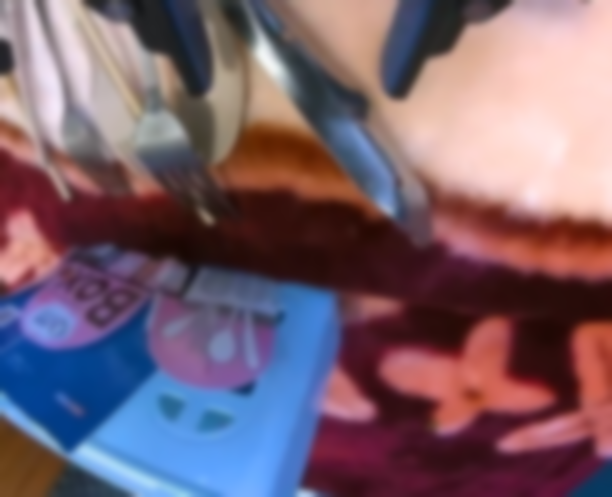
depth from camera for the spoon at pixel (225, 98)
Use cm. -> 13.0cm
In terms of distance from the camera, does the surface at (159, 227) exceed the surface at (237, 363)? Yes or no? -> yes
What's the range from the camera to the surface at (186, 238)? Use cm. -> 18.6cm
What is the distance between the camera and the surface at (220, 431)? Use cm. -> 13.0cm
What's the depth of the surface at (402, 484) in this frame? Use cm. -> 30.9cm
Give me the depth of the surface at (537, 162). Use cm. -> 11.4cm
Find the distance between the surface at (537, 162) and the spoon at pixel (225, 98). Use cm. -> 10.9cm
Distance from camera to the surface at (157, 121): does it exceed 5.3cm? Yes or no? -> yes
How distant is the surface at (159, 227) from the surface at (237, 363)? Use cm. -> 8.2cm
